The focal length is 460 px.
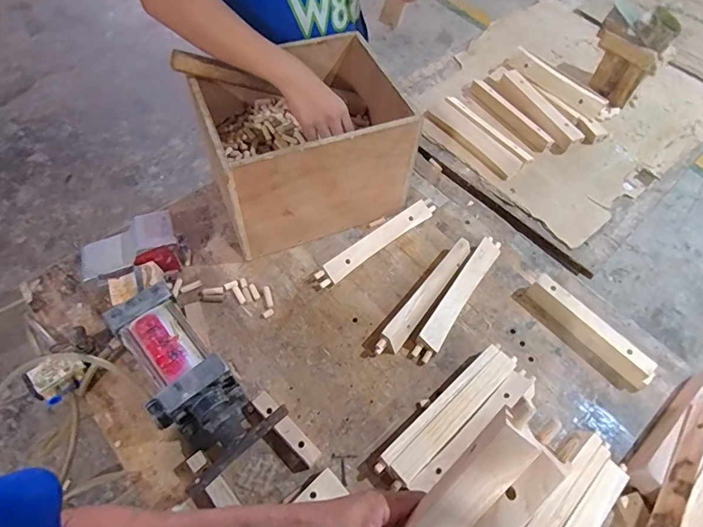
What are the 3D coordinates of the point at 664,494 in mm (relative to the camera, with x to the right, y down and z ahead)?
(416, 307, 605)

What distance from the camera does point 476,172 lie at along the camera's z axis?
0.972 meters

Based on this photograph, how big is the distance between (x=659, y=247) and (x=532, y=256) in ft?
4.592

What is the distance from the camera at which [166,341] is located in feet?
2.115

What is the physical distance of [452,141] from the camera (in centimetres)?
99.9

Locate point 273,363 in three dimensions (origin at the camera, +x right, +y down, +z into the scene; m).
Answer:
(-0.123, 0.159, 0.735)

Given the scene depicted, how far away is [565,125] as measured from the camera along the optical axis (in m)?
1.009

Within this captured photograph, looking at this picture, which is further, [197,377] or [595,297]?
[595,297]

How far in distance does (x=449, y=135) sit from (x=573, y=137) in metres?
0.276

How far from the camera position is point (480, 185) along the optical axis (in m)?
0.957

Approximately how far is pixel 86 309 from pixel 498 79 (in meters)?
1.008

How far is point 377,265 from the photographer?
2.764ft

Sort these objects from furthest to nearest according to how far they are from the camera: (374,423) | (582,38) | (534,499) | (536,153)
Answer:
1. (582,38)
2. (536,153)
3. (374,423)
4. (534,499)

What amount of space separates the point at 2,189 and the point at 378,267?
185.4cm

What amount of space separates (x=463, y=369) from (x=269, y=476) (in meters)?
0.324

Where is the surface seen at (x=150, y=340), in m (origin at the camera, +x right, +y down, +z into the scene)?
(-0.278, 0.107, 0.647)

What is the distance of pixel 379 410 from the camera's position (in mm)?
706

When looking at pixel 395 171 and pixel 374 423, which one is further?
pixel 395 171

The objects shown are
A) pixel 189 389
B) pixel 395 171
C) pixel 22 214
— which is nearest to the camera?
pixel 189 389

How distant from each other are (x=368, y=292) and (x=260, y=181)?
0.272 m

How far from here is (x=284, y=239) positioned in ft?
2.717

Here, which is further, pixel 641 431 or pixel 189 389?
pixel 641 431

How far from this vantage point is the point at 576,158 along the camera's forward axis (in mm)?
998
